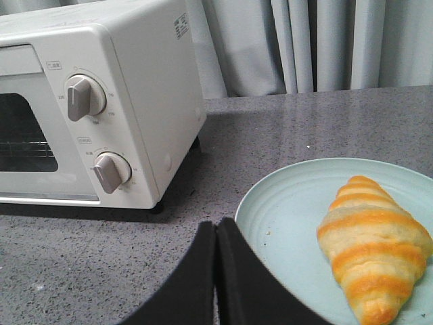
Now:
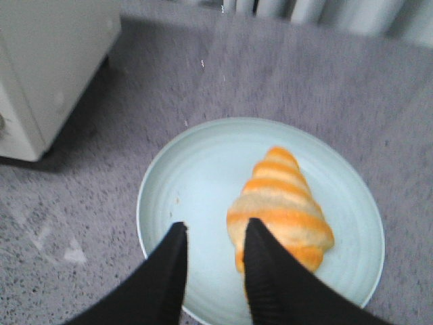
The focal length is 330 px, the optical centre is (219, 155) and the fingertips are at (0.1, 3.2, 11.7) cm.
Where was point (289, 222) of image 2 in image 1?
[376, 220]
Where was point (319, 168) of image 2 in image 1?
[405, 191]
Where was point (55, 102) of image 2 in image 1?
[165, 161]
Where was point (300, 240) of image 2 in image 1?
[392, 236]
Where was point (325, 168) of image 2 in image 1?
[411, 189]
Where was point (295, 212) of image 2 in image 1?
[380, 211]
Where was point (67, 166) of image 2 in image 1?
[175, 217]
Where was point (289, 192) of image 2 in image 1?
[372, 200]
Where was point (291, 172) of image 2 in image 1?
[372, 187]
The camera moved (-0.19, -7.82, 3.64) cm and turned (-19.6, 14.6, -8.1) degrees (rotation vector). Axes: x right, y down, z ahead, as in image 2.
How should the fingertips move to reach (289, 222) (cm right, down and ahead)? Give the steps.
Same point in image 1: (376, 220)
Lens distortion: small
Corrected for the turn = (376, 220) rotated by (19.6, -14.6, 8.1) degrees = (278, 119)
Shift in y = 119 - 222 = -103 px
Pixels from centre = 119 - 155 = -36 px
Depth = (focal length * move down - pixels from centre * move ahead) / shift = (330 * (-7.82) - (-36) * 3.64) / (-103) = (-2580.6 - (-131.04)) / (-103) = -2449.56 / (-103) = 23.8 cm
Right of the camera = (x - centre x) * depth / focal length = (289 - 219) * 23.8 / 330 = 5.0 cm
Down from the camera = (y - centre y) * depth / focal length = (222 - 155) * 23.8 / 330 = 4.8 cm
From the fingertips = (right, down, depth) - fingertips = (5.0, 4.8, 23.8) - (0.1, 3.2, 11.7) = (4.9, 1.6, 12.1) cm
Would the fingertips close on that exact spot? no
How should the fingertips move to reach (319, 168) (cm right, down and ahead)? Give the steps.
Same point in image 1: (405, 191)
Lens distortion: small
Corrected for the turn = (405, 191) rotated by (19.6, -14.6, 8.1) degrees = (309, 97)
Shift in y = 97 - 168 = -71 px
Pixels from centre = 97 - 155 = -58 px
Depth = (focal length * move down - pixels from centre * move ahead) / shift = (330 * (-7.82) - (-58) * 3.64) / (-71) = (-2580.6 - (-211.12)) / (-71) = -2369.48 / (-71) = 33.4 cm
Right of the camera = (x - centre x) * depth / focal length = (319 - 219) * 33.4 / 330 = 10.1 cm
Down from the camera = (y - centre y) * depth / focal length = (168 - 155) * 33.4 / 330 = 1.3 cm
From the fingertips = (right, down, depth) - fingertips = (10.1, 1.3, 33.4) - (0.1, 3.2, 11.7) = (10.0, -1.9, 21.7) cm
Would the fingertips close on that exact spot? no
